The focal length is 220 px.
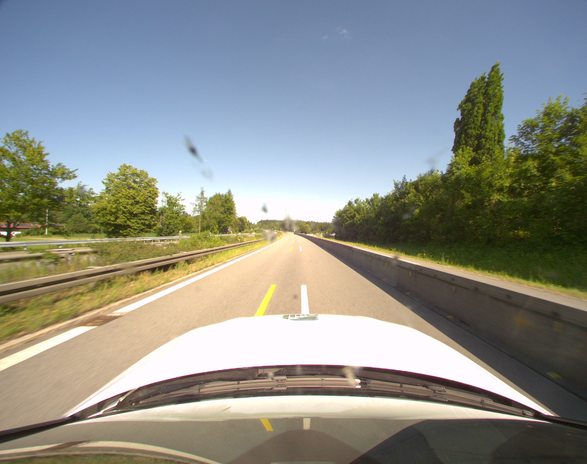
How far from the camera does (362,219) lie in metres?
39.8

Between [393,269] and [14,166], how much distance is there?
26858mm

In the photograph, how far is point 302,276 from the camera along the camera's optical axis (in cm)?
751

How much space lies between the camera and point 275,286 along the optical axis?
6061 millimetres

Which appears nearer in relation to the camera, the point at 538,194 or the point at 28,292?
the point at 28,292

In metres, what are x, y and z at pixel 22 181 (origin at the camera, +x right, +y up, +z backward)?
(-19.52, 3.43, -15.58)

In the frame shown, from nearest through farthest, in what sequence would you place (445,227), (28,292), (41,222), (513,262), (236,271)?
1. (28,292)
2. (236,271)
3. (513,262)
4. (445,227)
5. (41,222)

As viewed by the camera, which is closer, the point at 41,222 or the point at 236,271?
the point at 236,271

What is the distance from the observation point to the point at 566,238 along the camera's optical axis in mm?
9888

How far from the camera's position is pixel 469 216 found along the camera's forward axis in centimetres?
1613

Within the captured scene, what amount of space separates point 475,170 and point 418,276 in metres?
17.4

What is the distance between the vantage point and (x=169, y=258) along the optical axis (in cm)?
767

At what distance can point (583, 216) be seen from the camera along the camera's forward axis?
9.66 metres

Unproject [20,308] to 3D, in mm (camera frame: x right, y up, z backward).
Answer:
(-4744, -1319, -3760)

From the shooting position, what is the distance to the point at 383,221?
1109 inches

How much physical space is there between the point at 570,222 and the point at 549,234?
128 cm

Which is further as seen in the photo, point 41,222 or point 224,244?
point 41,222

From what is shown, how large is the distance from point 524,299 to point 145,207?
107 ft

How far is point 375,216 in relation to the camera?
109 ft

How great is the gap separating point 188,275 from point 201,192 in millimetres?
44759

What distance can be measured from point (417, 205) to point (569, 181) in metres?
11.6

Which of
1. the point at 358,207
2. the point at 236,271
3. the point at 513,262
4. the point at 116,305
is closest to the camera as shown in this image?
the point at 116,305

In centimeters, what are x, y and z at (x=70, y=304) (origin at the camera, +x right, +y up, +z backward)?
(-440, -141, -426)
